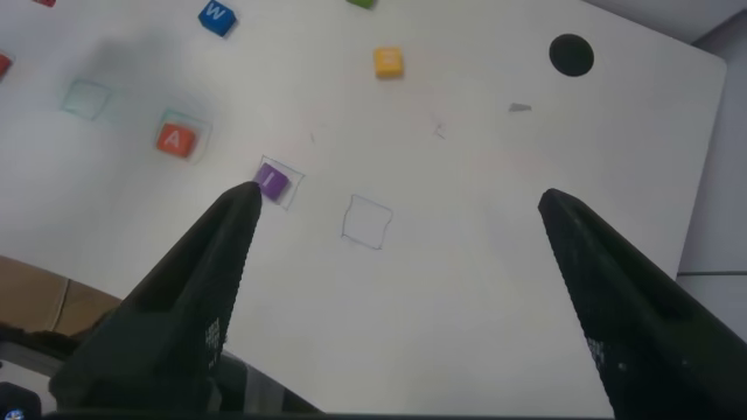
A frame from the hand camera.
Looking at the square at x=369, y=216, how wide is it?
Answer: My estimate is 0.047 metres.
